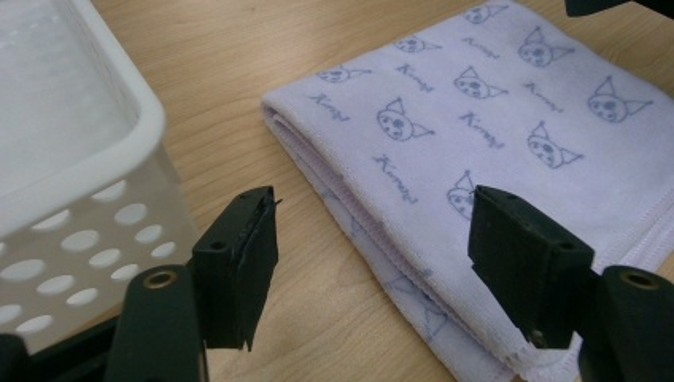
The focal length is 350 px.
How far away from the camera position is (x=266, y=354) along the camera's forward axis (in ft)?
0.449

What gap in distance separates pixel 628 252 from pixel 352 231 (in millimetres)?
118

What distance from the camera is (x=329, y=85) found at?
187 millimetres

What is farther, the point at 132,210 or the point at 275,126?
the point at 275,126

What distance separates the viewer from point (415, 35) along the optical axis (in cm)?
22.6

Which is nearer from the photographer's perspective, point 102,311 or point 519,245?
point 519,245

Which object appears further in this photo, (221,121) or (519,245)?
(221,121)

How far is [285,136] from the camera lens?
187 millimetres

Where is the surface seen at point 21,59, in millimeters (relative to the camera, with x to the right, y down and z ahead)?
(-201, -84, 219)

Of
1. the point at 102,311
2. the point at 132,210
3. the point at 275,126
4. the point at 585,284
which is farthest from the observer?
the point at 275,126

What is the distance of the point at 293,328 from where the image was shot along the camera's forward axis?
14.3 cm

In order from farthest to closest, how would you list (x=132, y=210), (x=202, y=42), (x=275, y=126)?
(x=202, y=42), (x=275, y=126), (x=132, y=210)

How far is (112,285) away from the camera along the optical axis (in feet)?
0.423

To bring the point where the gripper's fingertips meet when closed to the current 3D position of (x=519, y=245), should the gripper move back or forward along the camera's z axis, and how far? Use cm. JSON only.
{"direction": "back", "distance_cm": 3.7}

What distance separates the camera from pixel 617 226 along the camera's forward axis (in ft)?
0.499

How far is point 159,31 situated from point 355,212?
0.676 feet

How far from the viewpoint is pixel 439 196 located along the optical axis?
15.3 cm

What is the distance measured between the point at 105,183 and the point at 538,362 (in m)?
0.142

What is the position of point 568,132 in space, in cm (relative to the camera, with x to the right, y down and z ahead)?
(12.4, -3.1, 18.4)

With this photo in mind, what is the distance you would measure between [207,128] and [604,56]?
299 millimetres

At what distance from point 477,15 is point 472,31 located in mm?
15

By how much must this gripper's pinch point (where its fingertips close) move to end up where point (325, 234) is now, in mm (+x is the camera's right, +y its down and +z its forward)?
(-16, 14, 54)

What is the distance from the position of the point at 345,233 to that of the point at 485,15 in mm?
181

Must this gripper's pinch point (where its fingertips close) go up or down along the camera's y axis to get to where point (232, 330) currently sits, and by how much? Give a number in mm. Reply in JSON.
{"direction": "down", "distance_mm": 21}

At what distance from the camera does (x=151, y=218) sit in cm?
11.5

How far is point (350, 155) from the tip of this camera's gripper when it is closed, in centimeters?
4.5

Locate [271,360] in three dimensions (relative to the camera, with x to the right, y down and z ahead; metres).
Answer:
(-0.026, 0.067, 0.136)
